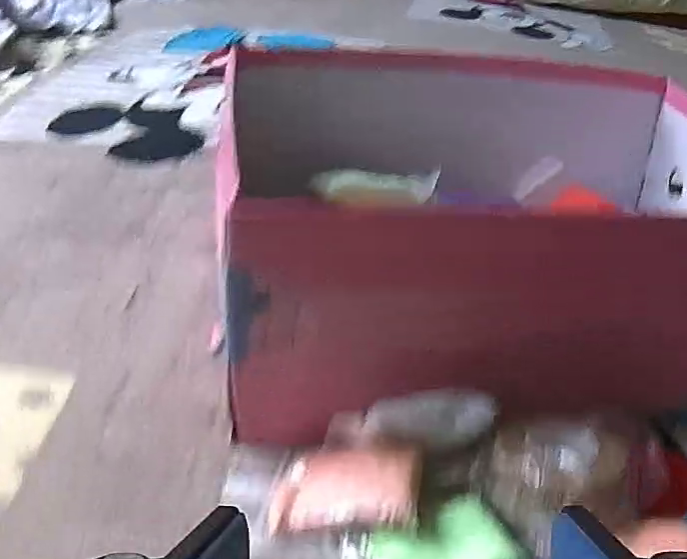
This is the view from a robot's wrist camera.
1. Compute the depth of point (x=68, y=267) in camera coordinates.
0.392 m
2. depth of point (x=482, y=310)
0.265 m
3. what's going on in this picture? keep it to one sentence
a blurry view from a gripper of an open dark red box with a few things inside, a pile of colourful items in front of it, and a cloth or mat with cartoon-like black shapes behind.
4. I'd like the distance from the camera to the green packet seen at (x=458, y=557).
0.233 m
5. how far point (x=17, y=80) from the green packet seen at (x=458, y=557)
0.617 m
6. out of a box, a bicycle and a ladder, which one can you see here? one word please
box
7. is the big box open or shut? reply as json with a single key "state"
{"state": "open"}
